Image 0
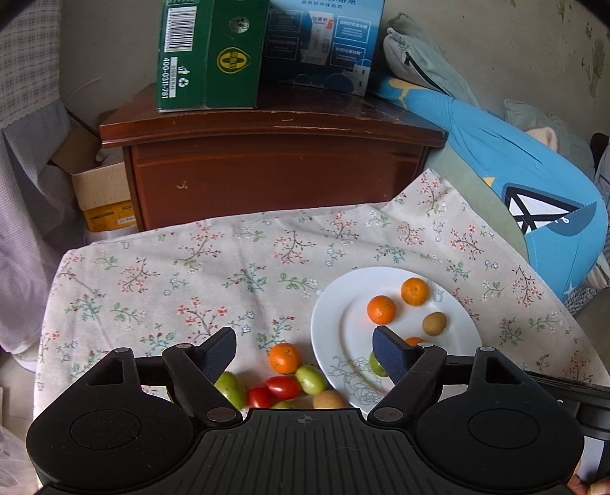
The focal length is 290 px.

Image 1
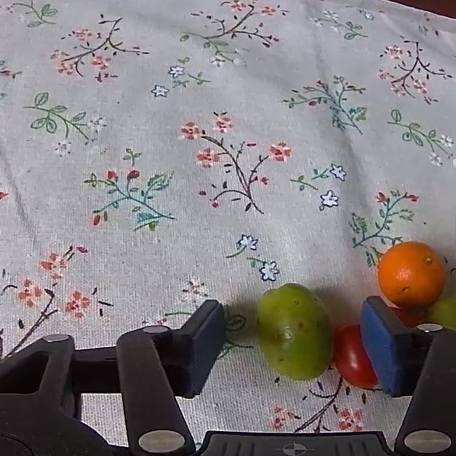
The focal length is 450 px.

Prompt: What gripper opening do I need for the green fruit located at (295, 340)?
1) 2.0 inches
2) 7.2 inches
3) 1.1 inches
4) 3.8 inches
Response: 3

